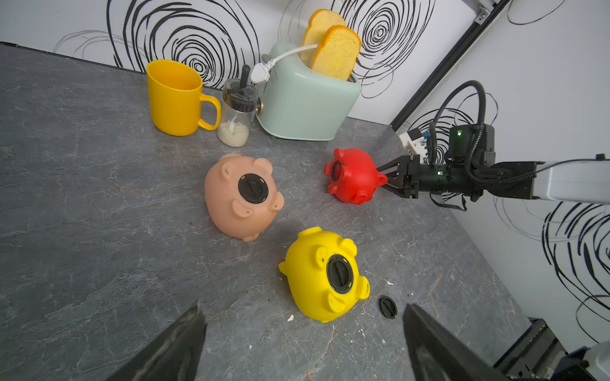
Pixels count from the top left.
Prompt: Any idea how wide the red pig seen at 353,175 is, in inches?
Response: 4.5 in

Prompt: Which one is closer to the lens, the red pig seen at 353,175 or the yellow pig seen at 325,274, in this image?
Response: the yellow pig

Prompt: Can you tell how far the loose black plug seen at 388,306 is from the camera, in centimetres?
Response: 39.0 cm

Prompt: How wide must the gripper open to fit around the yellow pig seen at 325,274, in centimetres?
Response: 10.0 cm

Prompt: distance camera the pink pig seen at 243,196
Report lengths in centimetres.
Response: 28.5 cm

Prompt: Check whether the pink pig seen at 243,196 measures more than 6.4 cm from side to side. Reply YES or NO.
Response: YES

